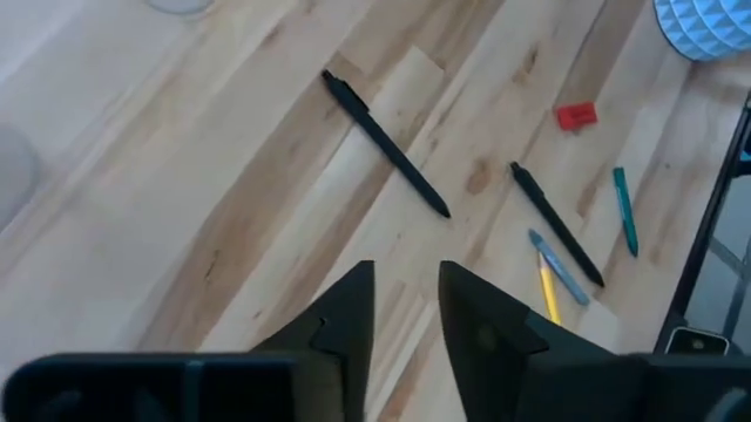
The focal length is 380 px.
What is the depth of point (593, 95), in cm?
37.1
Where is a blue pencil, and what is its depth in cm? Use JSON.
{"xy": [567, 279], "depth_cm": 33.8}
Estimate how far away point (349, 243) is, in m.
0.279
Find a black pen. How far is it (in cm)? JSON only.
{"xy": [350, 101], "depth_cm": 28.3}
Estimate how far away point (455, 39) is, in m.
0.324
